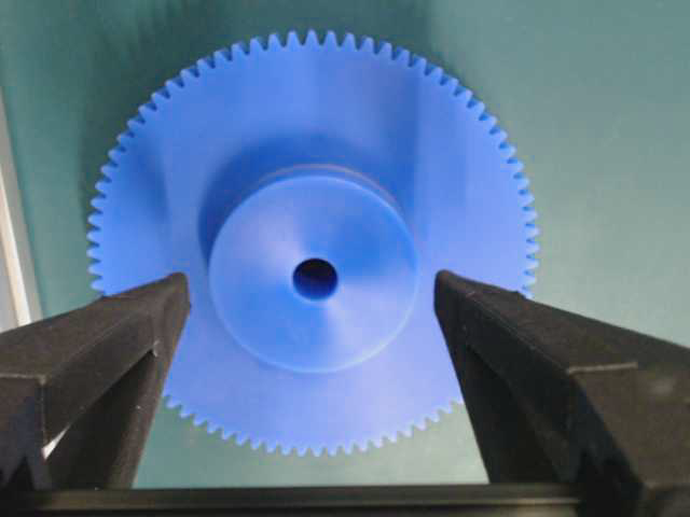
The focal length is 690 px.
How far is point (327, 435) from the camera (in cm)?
21.5
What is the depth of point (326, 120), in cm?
18.3
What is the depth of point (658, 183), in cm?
20.3
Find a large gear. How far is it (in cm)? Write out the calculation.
Location: (313, 140)
Opposite edges: (202, 58), (433, 421)
Size in pixels = √((433 - 202)² + (421 - 58)²) = 430 px
Actual size ≈ 12.6 cm
Depth = focal length · actual size / size in pixels = 690 · 12.6 / 430 = 20.2 cm
